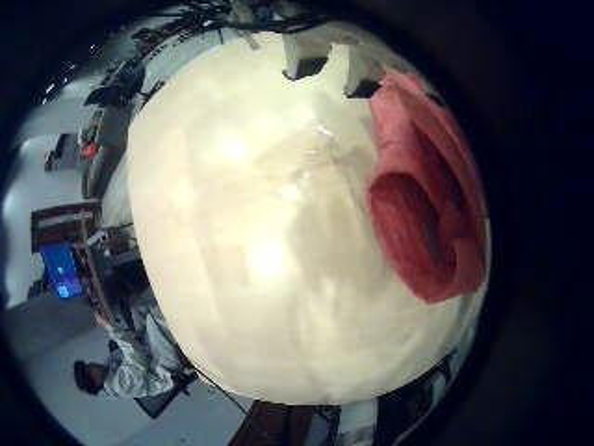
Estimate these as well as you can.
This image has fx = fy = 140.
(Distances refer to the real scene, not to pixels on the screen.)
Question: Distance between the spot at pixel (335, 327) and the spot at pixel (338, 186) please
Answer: 148 millimeters

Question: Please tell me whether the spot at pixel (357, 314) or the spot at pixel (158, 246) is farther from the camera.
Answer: the spot at pixel (158, 246)

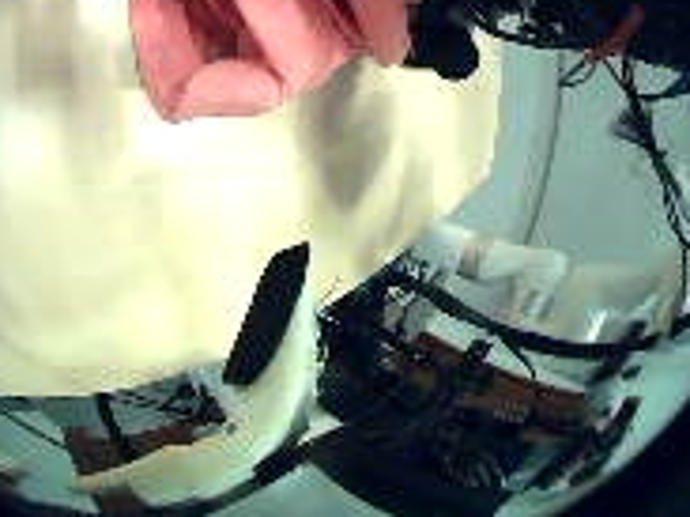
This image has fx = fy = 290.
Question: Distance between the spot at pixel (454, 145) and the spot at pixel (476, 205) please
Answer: 965 millimeters

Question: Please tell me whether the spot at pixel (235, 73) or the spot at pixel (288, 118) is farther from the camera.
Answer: the spot at pixel (288, 118)

